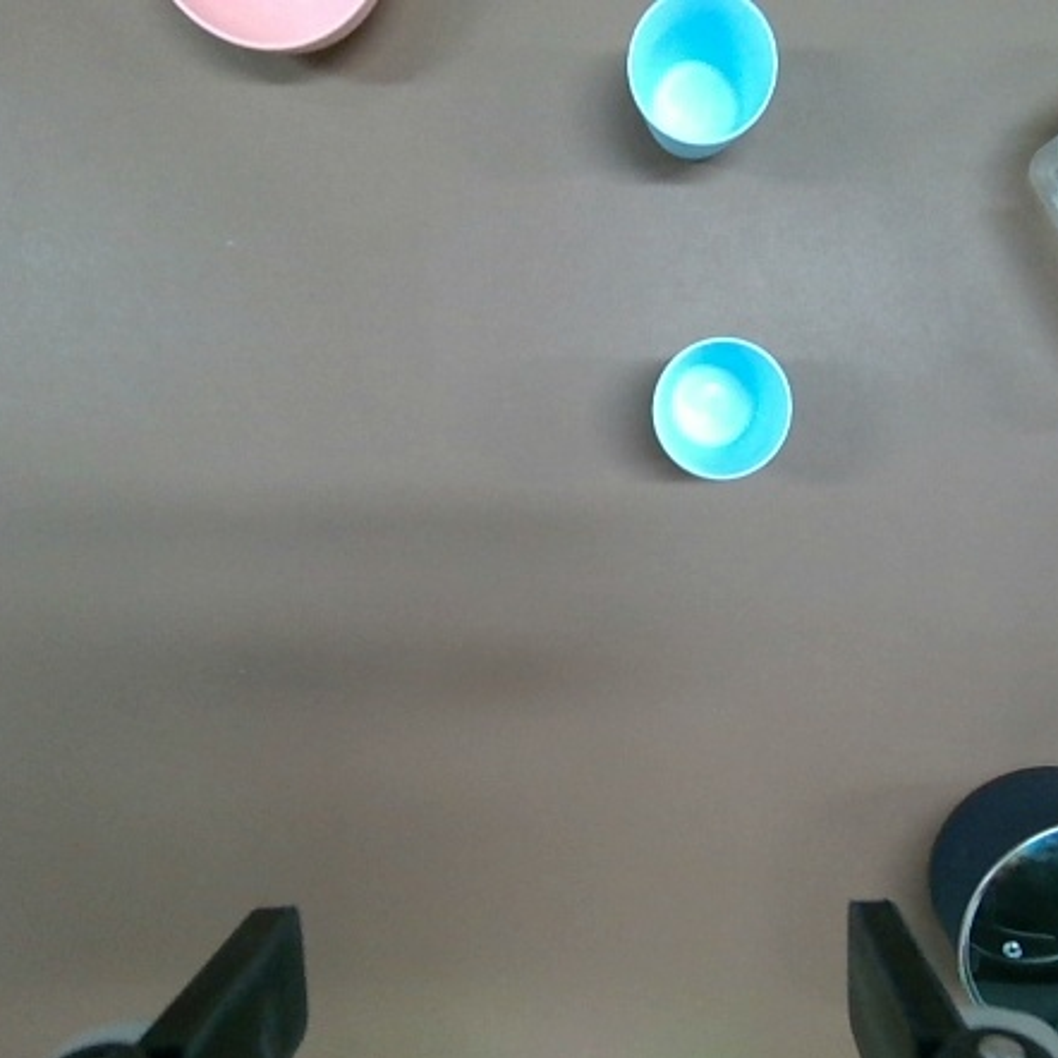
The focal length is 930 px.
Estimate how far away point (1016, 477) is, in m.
0.59
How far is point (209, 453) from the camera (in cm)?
59.4
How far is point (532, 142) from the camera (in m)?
0.55
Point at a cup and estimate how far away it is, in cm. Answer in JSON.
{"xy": [700, 53], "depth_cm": 52.7}
